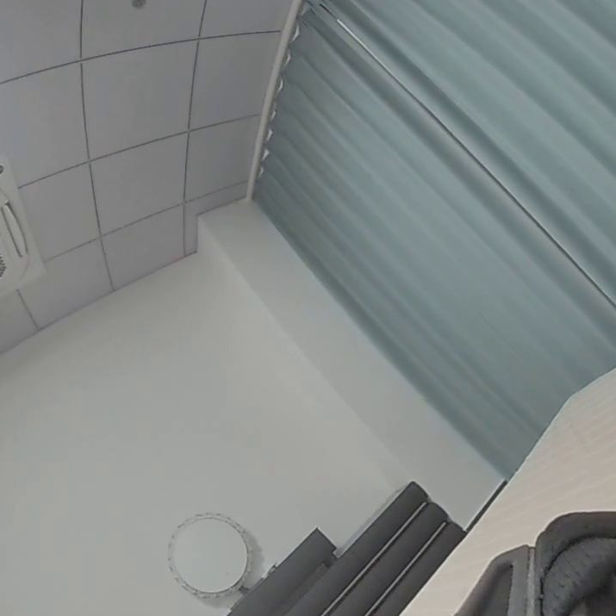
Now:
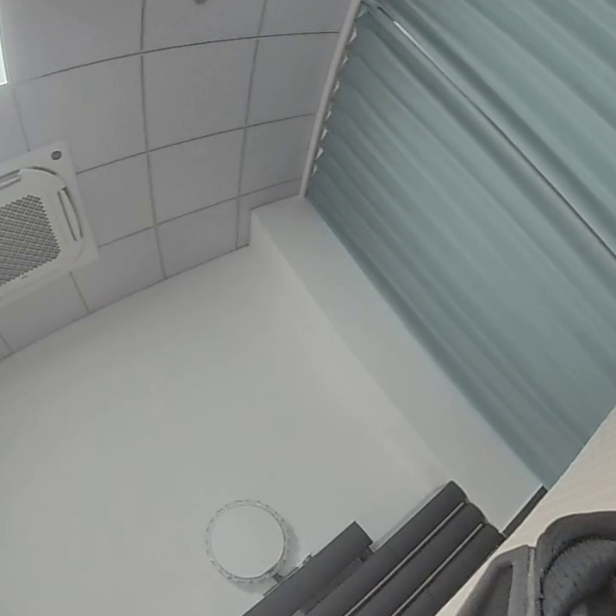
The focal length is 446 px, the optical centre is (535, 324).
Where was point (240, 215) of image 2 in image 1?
[187, 222]
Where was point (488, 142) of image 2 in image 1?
[433, 139]
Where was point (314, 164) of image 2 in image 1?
[260, 166]
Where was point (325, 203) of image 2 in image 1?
[272, 206]
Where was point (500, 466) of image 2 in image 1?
[463, 464]
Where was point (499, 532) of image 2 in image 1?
[462, 530]
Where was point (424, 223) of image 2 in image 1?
[372, 223]
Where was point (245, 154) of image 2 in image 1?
[190, 159]
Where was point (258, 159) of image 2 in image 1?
[204, 164]
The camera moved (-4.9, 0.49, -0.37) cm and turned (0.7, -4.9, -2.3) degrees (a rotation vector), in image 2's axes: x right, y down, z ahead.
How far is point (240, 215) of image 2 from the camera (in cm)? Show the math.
Same point in image 1: (187, 222)
Lens distortion: too large to triangulate
Depth ≈ 283.1 cm
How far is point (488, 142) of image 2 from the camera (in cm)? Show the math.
Same point in image 1: (433, 139)
Lens distortion: too large to triangulate
Depth ≈ 204.8 cm
